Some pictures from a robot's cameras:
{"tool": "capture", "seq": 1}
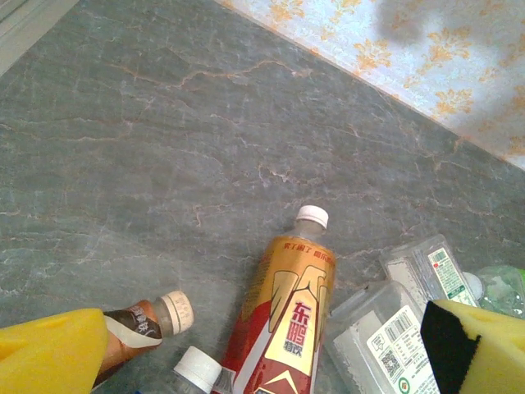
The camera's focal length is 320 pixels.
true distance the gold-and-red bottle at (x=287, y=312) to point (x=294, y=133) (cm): 22.7
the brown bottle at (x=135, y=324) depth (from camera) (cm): 23.0
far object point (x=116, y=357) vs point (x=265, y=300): point (x=265, y=300)
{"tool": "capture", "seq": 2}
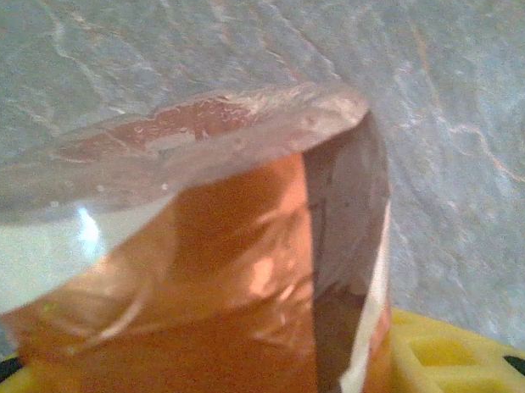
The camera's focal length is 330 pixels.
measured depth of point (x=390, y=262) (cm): 20.2
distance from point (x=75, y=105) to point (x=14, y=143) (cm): 2.4
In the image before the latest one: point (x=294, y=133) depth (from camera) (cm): 39.8
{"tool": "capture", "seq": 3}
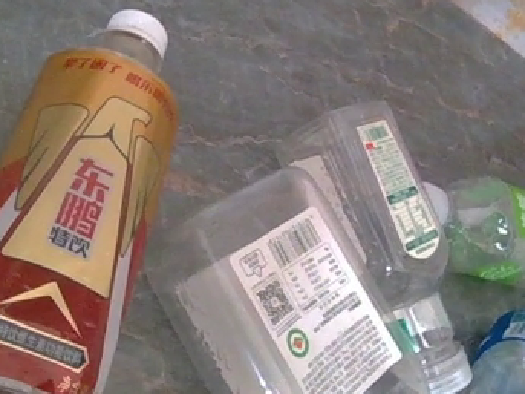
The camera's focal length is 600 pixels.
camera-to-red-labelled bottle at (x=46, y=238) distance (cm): 20.1
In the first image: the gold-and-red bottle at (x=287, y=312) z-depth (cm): 24.2
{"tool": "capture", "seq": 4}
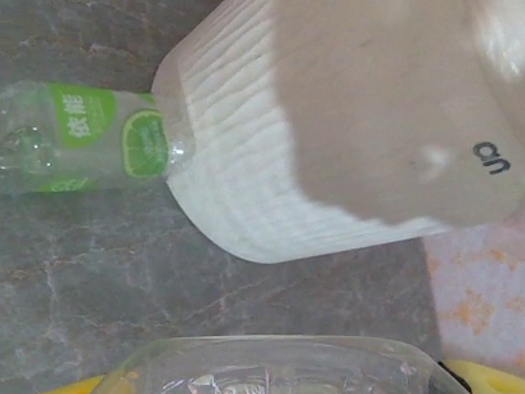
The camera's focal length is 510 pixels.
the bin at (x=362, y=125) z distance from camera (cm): 27.2
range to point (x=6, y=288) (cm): 29.1
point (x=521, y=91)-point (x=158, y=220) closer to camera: point (x=521, y=91)
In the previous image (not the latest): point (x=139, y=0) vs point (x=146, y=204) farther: point (x=139, y=0)
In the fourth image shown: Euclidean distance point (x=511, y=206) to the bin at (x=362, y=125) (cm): 9.5
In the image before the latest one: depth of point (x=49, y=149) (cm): 21.6
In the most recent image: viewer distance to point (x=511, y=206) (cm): 27.5
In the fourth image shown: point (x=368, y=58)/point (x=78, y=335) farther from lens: point (x=78, y=335)
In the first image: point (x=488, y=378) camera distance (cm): 6.4
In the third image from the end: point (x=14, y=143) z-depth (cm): 11.1
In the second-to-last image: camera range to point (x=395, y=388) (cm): 28.1
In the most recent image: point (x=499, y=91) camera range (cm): 22.3
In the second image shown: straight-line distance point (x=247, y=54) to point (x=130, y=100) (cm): 5.9
